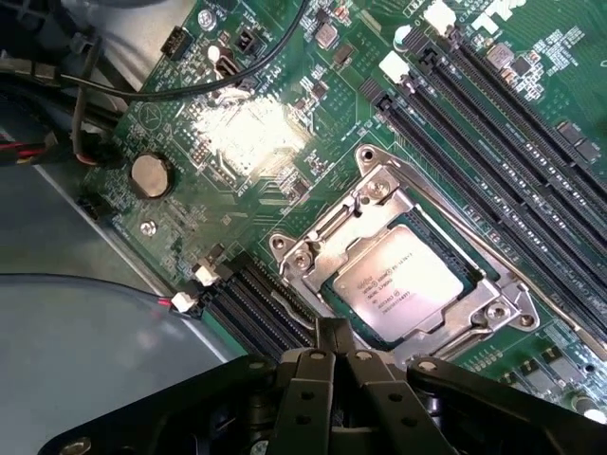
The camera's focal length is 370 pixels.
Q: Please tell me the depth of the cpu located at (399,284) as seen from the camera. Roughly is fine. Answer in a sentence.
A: From the viewpoint of this photo, the cpu located at (399,284) is 156 millimetres away.
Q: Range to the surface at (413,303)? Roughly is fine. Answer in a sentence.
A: The camera is separated from the surface at (413,303) by 157 millimetres.
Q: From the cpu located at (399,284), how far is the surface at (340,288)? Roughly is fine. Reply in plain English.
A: Straight-line distance, the cpu located at (399,284) to the surface at (340,288): 25 millimetres.
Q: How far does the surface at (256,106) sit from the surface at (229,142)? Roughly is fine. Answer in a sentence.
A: The straight-line distance between the surface at (229,142) and the surface at (256,106) is 20 millimetres.
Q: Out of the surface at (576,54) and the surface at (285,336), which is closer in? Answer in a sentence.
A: The nearer to the camera, of the surface at (576,54) and the surface at (285,336), is the surface at (576,54).
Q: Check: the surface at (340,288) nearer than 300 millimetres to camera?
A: Yes
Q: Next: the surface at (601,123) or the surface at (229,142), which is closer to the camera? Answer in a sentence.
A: The surface at (601,123) and the surface at (229,142) differ in depth, and the closer of them is the surface at (601,123).
